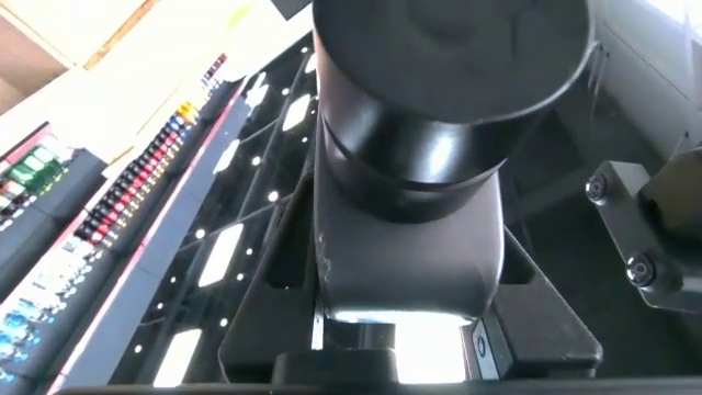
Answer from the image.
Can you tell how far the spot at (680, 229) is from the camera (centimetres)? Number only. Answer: 20.7
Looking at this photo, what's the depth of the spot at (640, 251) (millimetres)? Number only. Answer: 217
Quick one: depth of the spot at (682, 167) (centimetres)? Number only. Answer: 21.1
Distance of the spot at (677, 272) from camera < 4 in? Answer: No
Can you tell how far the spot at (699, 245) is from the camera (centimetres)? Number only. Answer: 20.4
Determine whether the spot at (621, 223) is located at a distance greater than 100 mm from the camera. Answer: Yes
